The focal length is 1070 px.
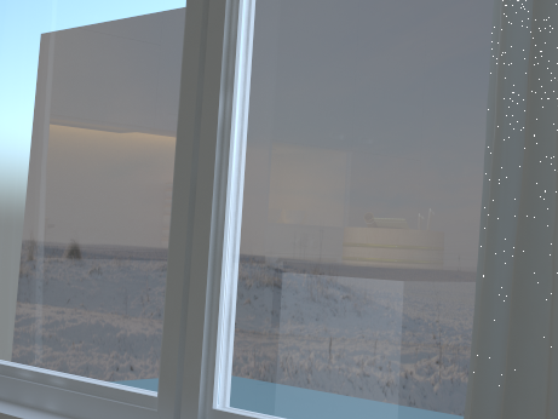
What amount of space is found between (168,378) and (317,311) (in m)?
0.49

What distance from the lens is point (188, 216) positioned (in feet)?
8.58

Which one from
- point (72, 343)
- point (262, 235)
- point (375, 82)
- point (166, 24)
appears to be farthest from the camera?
point (72, 343)

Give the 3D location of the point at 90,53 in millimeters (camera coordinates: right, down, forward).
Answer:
(-527, -438, 3049)

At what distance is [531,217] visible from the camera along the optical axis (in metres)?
1.68

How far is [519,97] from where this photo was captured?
1772 mm

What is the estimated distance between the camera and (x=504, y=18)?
1776 mm

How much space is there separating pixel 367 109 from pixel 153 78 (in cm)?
78

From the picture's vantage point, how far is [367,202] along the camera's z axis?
2.23m

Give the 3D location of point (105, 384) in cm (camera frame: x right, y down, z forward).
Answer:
(-44, 44, 287)

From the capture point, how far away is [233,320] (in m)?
2.52

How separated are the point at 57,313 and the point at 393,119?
1.30 m

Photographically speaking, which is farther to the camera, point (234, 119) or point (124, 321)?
point (124, 321)

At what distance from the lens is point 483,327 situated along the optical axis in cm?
176

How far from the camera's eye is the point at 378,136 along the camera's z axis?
7.27ft

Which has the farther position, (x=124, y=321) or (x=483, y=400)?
(x=124, y=321)

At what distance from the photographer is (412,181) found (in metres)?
2.14

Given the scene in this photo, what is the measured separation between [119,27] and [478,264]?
148 centimetres

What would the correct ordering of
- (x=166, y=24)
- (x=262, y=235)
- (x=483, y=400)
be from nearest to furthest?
(x=483, y=400), (x=262, y=235), (x=166, y=24)

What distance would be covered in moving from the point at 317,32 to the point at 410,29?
278 millimetres

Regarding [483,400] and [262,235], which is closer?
[483,400]

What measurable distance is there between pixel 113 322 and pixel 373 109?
1.02 m

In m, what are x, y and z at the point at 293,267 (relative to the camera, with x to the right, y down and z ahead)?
(0.03, 0.12, 2.38)
